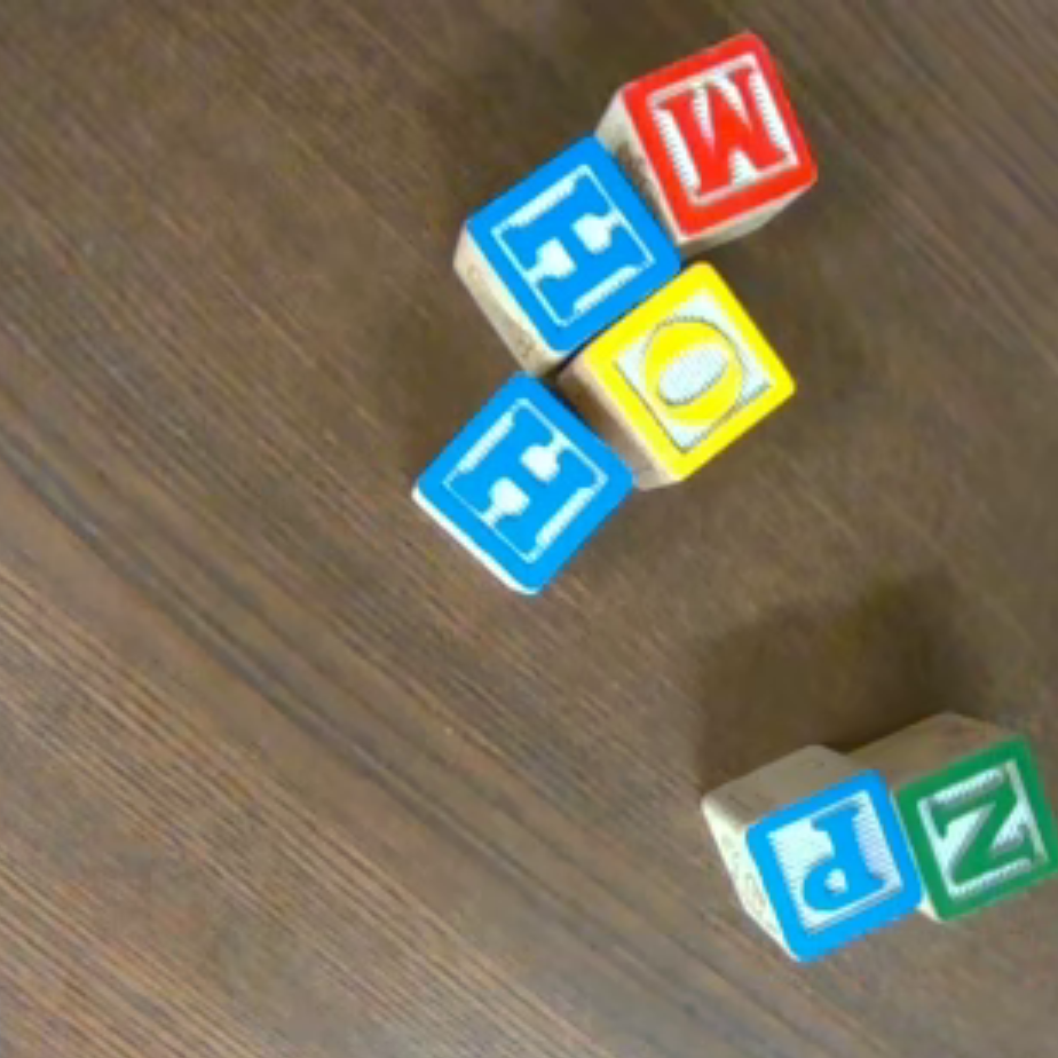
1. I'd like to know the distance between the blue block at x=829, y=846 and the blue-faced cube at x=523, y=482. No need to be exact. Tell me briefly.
Looks like 9 cm.
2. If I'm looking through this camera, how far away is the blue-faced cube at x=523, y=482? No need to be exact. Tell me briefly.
About 20 cm.
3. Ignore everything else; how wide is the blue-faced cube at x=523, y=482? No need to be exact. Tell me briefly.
Around 3 cm, I'd say.
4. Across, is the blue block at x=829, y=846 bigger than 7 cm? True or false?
false
